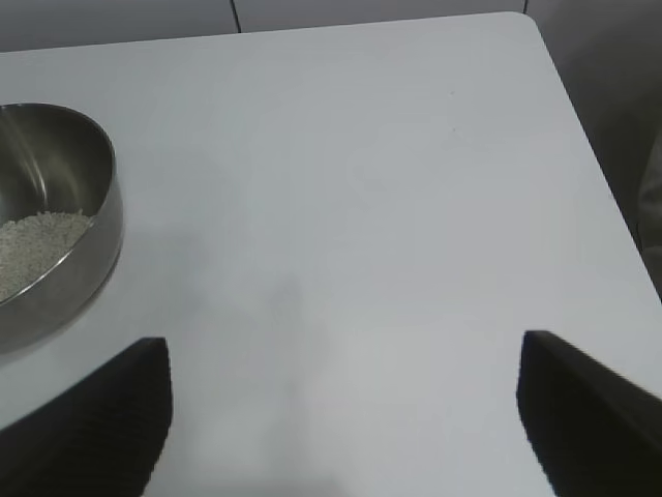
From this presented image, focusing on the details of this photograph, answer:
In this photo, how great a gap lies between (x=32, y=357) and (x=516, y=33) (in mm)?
554

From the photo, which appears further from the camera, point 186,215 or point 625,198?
point 625,198

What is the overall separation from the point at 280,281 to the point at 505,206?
0.618 ft

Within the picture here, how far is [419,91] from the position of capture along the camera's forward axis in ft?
1.730

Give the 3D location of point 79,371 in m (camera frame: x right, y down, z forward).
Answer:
(-0.164, 0.086, 0.343)

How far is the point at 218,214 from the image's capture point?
1.409ft

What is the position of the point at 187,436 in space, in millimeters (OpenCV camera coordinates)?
(-86, 117, 314)

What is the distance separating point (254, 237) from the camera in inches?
16.26

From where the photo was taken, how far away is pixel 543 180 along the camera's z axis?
442mm

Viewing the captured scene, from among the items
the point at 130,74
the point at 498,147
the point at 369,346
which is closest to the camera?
the point at 369,346

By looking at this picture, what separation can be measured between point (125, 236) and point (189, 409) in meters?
0.159

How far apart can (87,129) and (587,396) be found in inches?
16.16

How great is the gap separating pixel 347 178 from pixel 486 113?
156mm

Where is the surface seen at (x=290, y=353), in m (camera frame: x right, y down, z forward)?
(-0.029, 0.076, 0.347)

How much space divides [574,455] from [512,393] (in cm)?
24.3

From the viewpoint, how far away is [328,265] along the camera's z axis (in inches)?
15.48

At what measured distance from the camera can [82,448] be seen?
0.274ft

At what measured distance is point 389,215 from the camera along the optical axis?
1.388 feet

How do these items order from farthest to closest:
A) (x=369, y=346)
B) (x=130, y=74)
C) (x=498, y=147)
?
(x=130, y=74) > (x=498, y=147) > (x=369, y=346)

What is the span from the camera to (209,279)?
0.388 m

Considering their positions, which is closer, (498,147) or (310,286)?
(310,286)

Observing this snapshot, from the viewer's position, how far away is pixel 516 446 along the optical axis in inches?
12.02

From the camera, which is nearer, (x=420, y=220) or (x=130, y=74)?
(x=420, y=220)
